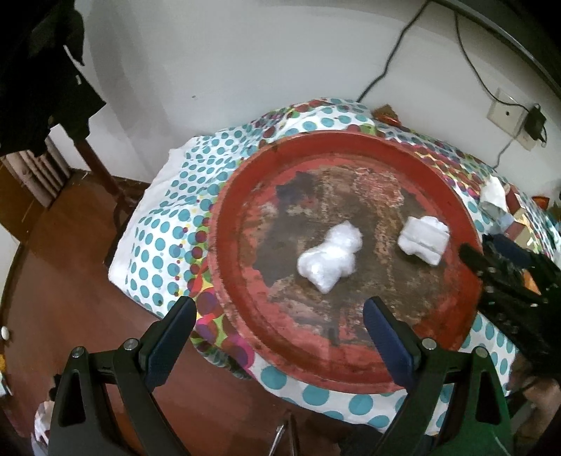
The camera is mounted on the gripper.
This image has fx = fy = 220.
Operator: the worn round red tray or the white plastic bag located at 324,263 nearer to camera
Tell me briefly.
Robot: the white plastic bag
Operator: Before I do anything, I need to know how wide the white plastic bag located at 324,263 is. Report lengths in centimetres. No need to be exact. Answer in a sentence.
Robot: It measures about 4 cm.
